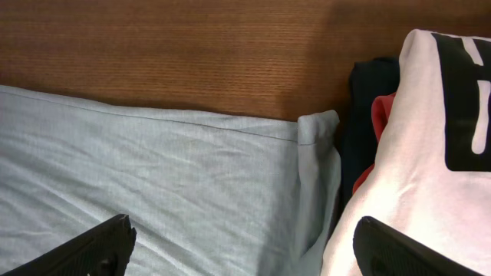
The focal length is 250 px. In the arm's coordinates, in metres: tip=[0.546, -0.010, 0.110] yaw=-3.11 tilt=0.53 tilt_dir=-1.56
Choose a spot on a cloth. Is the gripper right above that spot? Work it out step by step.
Cloth: at (222, 181)
Spot straight below the gripper: (241, 192)
Gap right in the picture ≈ -0.016 m
Gap up in the picture ≈ 0.010 m
Picture right, in the arm's axes = (cos(yaw), sin(yaw)) = (cos(-3.11), sin(-3.11)) = (-1.000, -0.032)
Picture up, in the arm's axes = (-sin(yaw), cos(yaw)) = (0.032, -1.000)
Move = gap right × picture right + gap up × picture up = -0.016 × (-1.000, -0.032) + 0.010 × (0.032, -1.000) = (0.016, -0.009) m
Goal = tip + move = (0.546, -0.010) + (0.016, -0.009) = (0.562, -0.019) m
Length of the move = √(0.016² + (-0.009)²) = 0.018 m
Lined up (within 0.02 m)? 0.018 < 0.02, so yes
